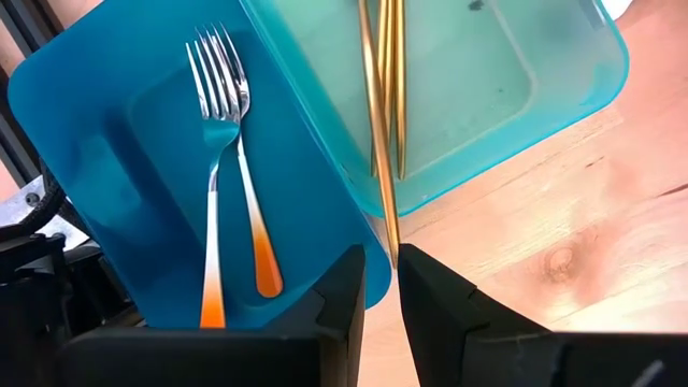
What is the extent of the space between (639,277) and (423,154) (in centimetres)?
15.4

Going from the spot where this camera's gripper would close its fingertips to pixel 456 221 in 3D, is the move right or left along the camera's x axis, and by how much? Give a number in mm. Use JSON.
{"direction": "right", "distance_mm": 60}

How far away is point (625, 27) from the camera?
0.20 meters

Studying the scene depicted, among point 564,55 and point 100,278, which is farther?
point 564,55

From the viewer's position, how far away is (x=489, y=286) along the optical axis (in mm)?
227

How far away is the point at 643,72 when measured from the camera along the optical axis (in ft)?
0.65

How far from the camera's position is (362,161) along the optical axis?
22.3 cm

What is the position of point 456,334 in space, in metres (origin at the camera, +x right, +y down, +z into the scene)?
(0.020, 0.025, 0.062)

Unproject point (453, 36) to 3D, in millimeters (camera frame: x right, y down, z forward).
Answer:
(64, -97, 208)

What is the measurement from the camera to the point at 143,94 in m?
0.23

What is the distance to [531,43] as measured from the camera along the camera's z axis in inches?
7.99

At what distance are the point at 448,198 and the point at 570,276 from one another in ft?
0.30

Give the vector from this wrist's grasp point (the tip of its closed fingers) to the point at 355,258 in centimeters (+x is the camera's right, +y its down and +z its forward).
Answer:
(-0.8, -0.3, -1.9)

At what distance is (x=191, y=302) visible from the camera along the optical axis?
217 mm

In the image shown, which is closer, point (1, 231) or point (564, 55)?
point (1, 231)

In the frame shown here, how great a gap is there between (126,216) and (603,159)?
0.936ft

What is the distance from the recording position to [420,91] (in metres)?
0.21

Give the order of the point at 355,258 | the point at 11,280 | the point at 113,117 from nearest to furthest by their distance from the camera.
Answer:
the point at 355,258 < the point at 11,280 < the point at 113,117

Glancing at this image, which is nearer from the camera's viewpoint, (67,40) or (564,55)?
(67,40)

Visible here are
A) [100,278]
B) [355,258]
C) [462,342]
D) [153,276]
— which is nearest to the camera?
[462,342]

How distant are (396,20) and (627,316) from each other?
23.4cm

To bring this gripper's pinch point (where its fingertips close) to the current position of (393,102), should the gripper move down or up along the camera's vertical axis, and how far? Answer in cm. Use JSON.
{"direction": "up", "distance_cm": 7.7}

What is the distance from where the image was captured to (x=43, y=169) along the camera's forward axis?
0.22 metres

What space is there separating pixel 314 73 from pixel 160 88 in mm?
105

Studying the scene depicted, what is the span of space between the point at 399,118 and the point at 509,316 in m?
0.17

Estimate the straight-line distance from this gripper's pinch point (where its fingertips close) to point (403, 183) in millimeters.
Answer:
115

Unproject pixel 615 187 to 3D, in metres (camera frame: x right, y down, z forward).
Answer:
(0.162, -0.006, 0.208)
